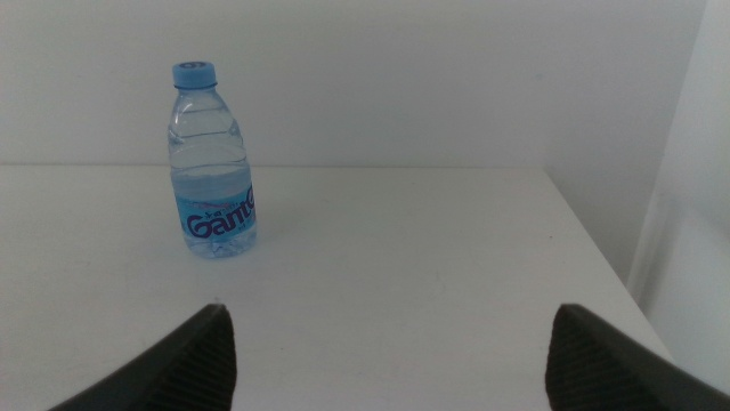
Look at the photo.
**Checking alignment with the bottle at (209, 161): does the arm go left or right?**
Left

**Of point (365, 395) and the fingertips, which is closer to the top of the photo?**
The fingertips

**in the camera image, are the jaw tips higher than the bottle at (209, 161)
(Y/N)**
N

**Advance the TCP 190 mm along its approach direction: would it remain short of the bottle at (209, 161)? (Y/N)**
Y

